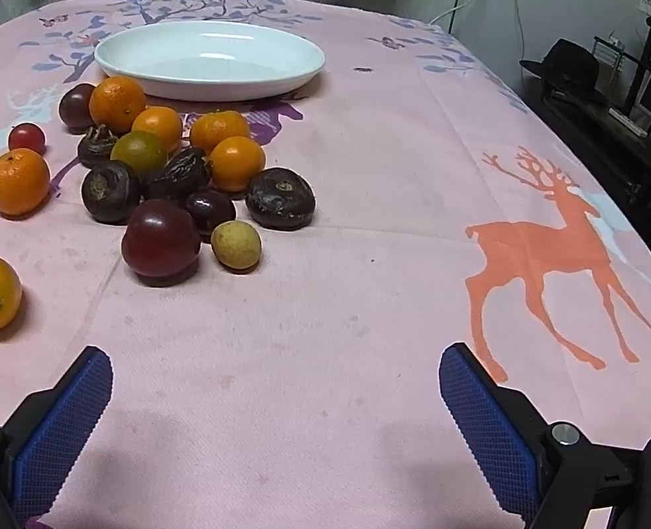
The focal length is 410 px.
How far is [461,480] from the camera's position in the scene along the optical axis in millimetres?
142

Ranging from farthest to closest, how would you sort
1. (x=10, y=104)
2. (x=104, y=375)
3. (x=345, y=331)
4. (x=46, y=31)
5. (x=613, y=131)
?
(x=613, y=131) → (x=46, y=31) → (x=10, y=104) → (x=345, y=331) → (x=104, y=375)

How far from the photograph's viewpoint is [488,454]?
8.2 cm

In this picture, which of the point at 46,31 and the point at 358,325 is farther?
the point at 46,31

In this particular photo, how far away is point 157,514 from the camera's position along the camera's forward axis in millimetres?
113

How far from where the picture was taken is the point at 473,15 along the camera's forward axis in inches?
43.71

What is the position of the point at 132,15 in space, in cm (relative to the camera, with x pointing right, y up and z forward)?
(-31.7, 41.9, 53.8)

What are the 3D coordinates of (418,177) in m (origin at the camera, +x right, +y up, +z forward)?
(0.072, 0.066, 0.303)

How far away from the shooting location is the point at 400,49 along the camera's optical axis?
0.576m

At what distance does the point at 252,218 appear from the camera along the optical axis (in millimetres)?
240

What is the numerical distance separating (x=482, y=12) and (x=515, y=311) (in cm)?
129.9

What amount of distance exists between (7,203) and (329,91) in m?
0.326

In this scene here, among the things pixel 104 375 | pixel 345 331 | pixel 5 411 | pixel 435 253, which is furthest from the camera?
pixel 435 253

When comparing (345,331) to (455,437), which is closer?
(455,437)

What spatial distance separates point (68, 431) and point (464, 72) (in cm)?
60.1

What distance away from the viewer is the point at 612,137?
863 millimetres

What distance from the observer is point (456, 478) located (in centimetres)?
14.2

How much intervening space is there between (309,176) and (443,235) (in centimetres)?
10.1

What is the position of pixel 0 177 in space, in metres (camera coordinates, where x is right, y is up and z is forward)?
(-0.191, 0.049, 0.182)

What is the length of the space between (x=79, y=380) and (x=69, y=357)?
84 millimetres

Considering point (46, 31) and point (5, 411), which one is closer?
point (5, 411)

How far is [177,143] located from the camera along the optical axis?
0.269 m

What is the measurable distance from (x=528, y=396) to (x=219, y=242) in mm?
173
